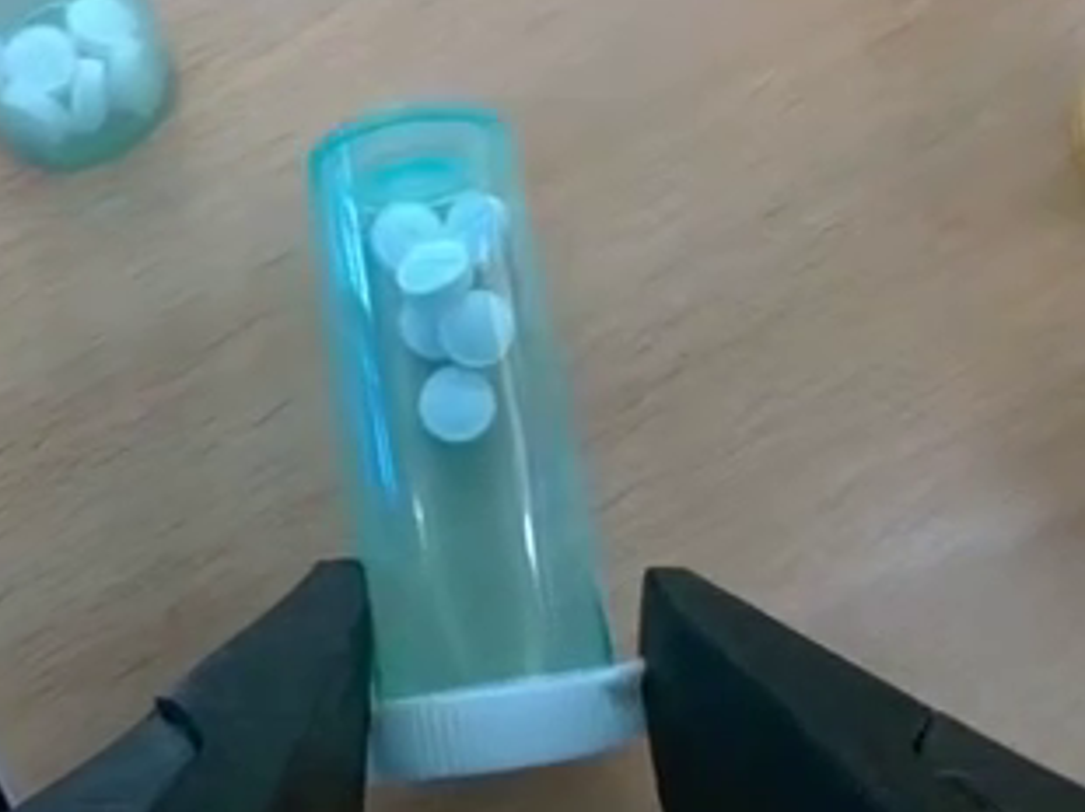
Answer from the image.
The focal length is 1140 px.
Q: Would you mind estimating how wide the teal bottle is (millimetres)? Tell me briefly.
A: The width of the teal bottle is 22 mm.
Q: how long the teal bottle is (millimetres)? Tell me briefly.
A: The overall length of the teal bottle works out to 68 mm.
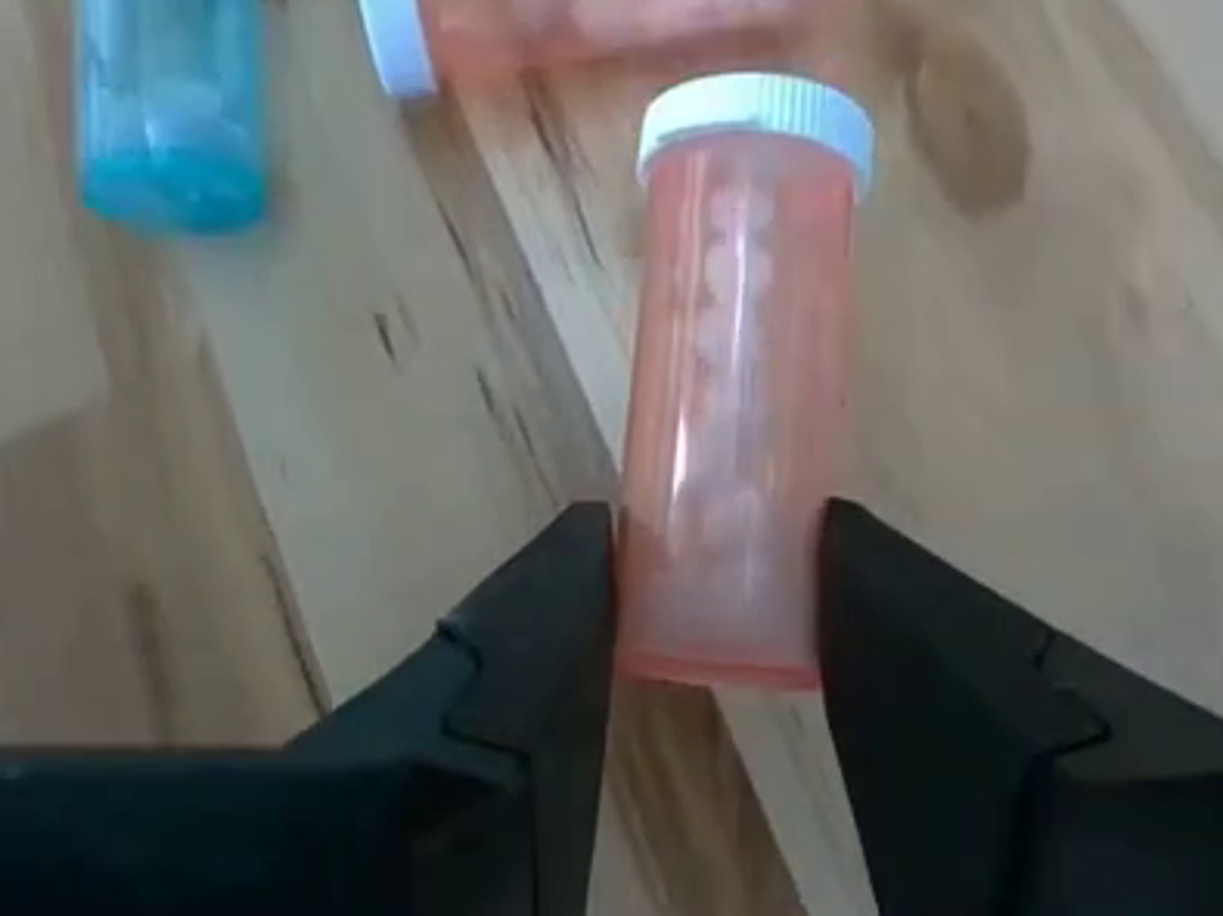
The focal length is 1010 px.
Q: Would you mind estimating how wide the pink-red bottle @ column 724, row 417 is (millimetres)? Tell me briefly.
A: The width of the pink-red bottle @ column 724, row 417 is 23 mm.
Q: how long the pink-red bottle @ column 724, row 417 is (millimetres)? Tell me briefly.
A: The overall length of the pink-red bottle @ column 724, row 417 works out to 66 mm.
